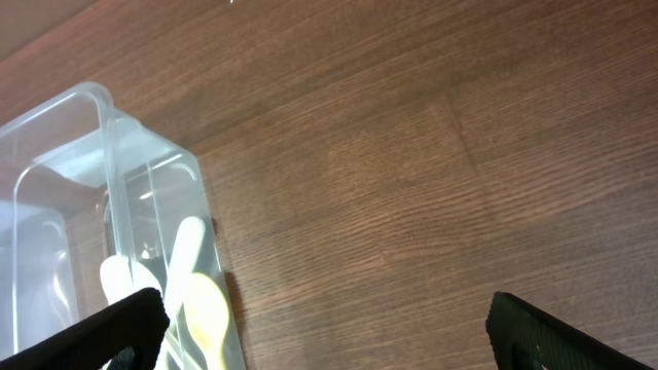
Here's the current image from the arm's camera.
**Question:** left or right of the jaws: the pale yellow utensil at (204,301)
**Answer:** left

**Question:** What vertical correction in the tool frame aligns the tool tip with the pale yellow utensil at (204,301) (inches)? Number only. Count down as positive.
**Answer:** 4.1

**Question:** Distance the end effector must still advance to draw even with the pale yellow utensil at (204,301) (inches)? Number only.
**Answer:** 4.2

